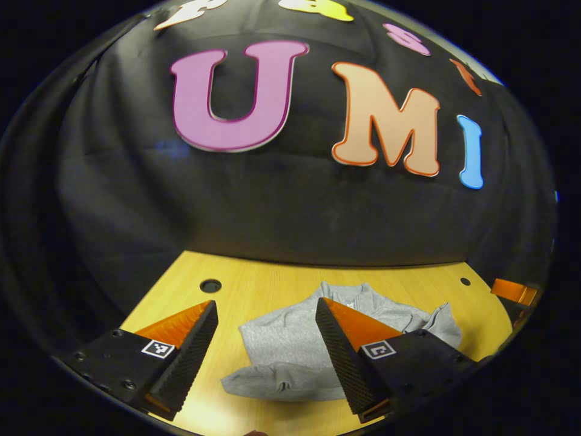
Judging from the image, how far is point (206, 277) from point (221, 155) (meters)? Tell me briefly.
Going straight from point (206, 277) to point (221, 155) covers 0.330 meters.
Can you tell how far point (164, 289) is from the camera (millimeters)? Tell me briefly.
The distance between the lens and point (164, 289) is 354 millimeters.
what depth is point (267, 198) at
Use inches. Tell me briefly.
Point (267, 198) has a depth from the camera of 15.8 inches.
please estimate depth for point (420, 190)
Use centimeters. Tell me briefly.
Seen from the camera, point (420, 190) lies at a depth of 40.8 centimeters.
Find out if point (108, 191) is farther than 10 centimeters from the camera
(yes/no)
Yes.
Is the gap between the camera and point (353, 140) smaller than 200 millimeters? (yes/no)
No.
